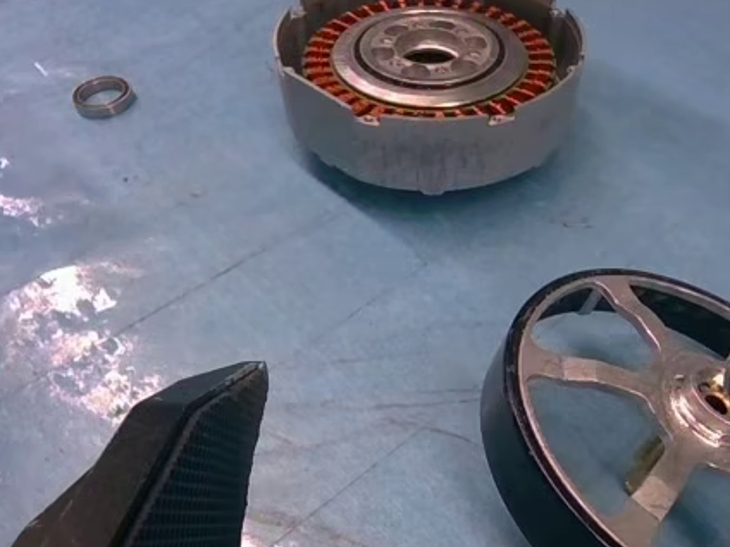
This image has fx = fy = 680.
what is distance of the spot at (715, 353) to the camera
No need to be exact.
Approx. 16 cm
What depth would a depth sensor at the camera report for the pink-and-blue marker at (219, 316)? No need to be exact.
I can't see the pink-and-blue marker here.
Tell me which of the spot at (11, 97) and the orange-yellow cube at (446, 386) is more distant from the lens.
I'd need a view that shows the orange-yellow cube, and this one doesn't.
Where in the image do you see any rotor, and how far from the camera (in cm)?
(543, 487), 11 cm
